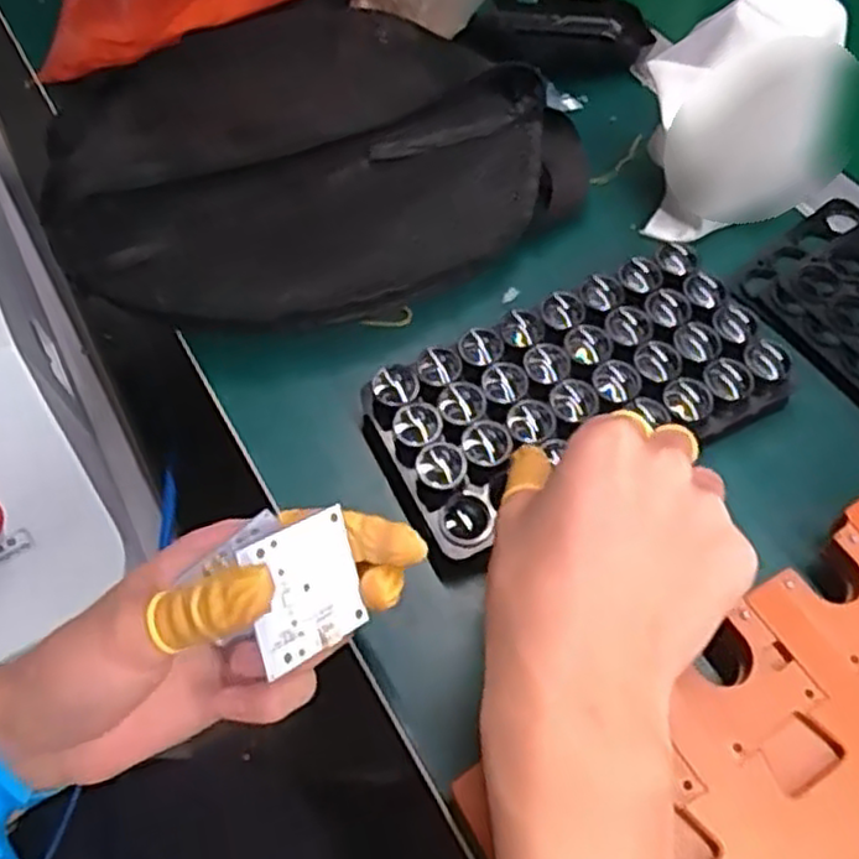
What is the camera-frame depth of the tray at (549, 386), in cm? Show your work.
Opposite edges: (391, 490), (741, 302)
Physical size across the line of sight ≈ 19.6 cm
Apparent size = sqrt((741 - 391)^2 + (490 - 302)^2) = 397 px
Focal length ≈ 830 px
Distance = focal length * physical size / apparent size = 830 * 19.6 / 397 = 41.0 cm
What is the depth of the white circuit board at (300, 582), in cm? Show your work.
Opposite edges: (283, 526), (317, 657)
Physical size across the line of sight ≈ 4.6 cm
Apparent size = sqrt((317 - 283)^2 + (657 - 526)^2) = 135 px
Distance = focal length * physical size / apparent size = 830 * 4.6 / 135 = 28.3 cm
